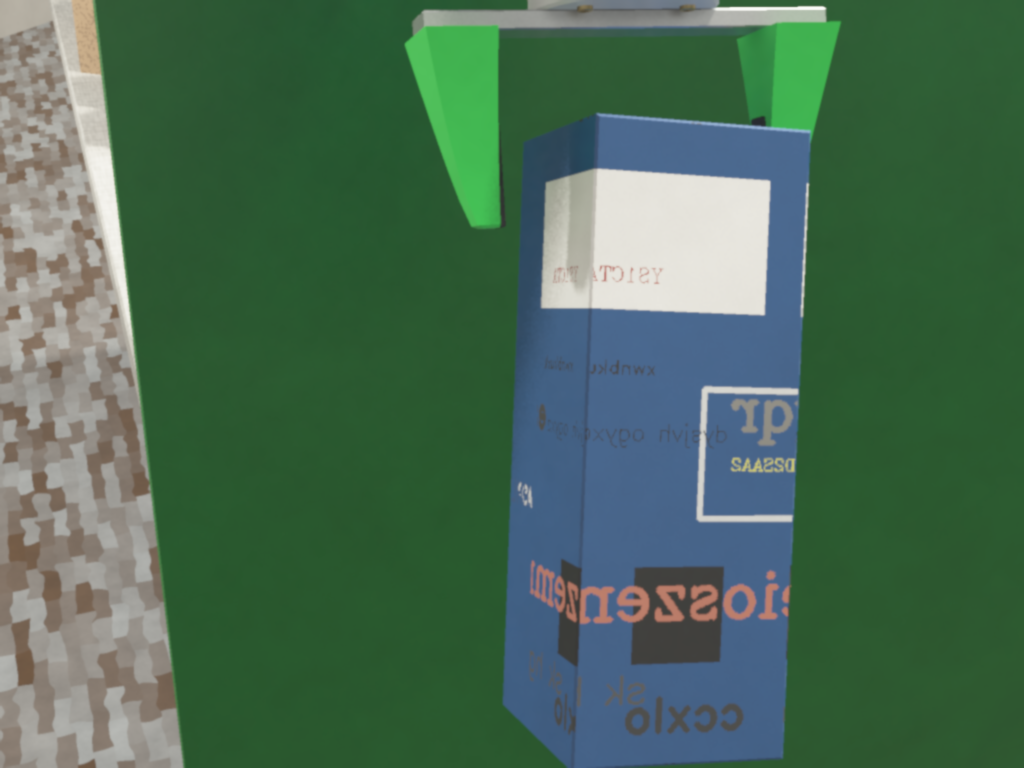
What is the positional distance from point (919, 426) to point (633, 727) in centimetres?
43.0

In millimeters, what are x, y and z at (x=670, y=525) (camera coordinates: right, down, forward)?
(47, 42, 429)

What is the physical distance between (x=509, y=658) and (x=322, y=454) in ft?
0.741

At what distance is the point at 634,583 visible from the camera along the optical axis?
427mm

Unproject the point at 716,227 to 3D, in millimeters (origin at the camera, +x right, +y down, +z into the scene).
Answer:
(61, -47, 429)

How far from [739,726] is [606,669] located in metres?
0.048

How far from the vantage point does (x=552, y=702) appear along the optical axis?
44.3cm

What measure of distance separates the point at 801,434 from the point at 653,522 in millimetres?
371

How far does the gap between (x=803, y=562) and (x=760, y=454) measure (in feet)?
1.340

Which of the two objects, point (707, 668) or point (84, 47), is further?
point (84, 47)

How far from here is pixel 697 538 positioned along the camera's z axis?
1.417ft

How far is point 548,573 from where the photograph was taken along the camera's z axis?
0.450 metres

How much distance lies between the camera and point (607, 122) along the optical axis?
16.44 inches

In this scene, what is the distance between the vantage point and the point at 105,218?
3.617 feet

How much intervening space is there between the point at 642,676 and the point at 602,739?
0.022m

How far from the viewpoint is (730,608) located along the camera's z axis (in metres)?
0.436

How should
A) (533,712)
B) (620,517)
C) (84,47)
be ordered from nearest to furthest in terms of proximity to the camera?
(620,517), (533,712), (84,47)

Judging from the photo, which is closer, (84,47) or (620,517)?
(620,517)

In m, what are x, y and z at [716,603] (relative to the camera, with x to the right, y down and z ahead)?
(0.062, 0.066, 0.435)

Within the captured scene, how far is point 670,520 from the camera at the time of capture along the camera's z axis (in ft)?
1.408

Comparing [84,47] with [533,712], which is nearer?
[533,712]

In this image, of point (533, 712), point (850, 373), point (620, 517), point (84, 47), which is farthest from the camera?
point (84, 47)

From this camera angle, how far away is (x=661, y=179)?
1.388 ft
